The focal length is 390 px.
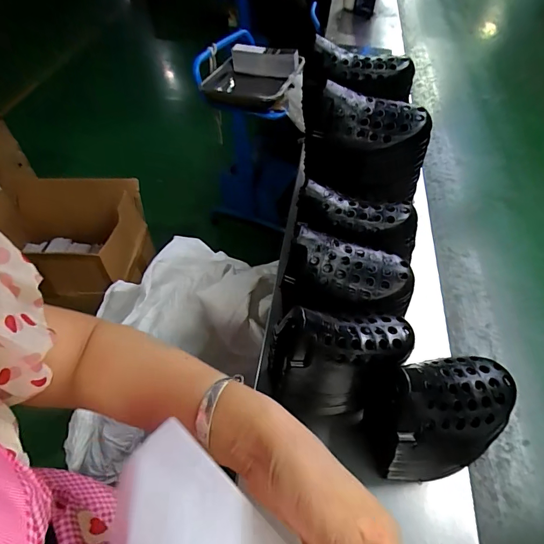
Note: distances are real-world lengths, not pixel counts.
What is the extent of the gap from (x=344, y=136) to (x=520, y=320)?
353 mm

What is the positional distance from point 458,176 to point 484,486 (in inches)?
21.85

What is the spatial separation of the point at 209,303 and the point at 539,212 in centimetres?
60.6

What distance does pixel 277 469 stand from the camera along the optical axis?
8.38 inches

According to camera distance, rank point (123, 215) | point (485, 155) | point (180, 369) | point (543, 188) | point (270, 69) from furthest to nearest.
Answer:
point (270, 69), point (123, 215), point (485, 155), point (543, 188), point (180, 369)

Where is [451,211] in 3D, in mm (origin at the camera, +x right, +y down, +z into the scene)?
(324, -109, 705)

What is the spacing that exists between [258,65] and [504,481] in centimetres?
141.6

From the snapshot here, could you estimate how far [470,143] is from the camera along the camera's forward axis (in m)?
0.85

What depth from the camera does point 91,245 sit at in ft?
4.36

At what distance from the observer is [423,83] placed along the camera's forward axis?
3.309 feet

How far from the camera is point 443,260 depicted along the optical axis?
2.022 feet

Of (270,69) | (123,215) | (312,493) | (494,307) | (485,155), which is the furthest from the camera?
(270,69)

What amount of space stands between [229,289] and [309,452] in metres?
0.49

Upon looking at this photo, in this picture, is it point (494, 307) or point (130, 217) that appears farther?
point (130, 217)

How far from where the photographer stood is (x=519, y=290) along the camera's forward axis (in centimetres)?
58.1

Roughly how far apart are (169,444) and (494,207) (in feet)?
2.28

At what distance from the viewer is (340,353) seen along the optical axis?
0.37m

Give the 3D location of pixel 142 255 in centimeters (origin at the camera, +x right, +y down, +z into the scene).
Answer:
(-39.4, -5.0, 119.3)

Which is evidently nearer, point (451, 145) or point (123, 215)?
point (451, 145)

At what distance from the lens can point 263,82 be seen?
1.43 meters

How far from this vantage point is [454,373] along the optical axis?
0.38 m

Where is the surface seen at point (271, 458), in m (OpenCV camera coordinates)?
(0.000, 0.105, 0.219)

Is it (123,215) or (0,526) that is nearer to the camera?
(0,526)
